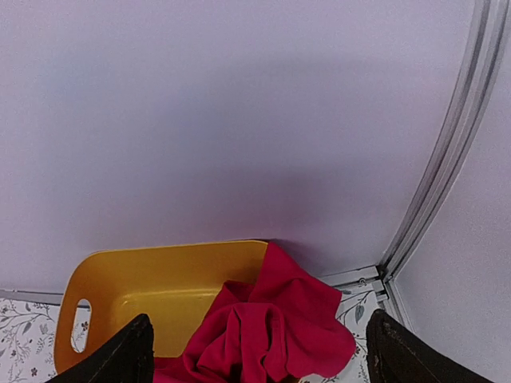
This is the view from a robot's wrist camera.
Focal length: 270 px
For the slowest grab of the yellow tray near (171,283), should the gripper parked at the right or left edge of the picture be used?

right

For the longest reach from an image edge to the yellow tray near (171,283), should the arm enter from the left or right edge?

right

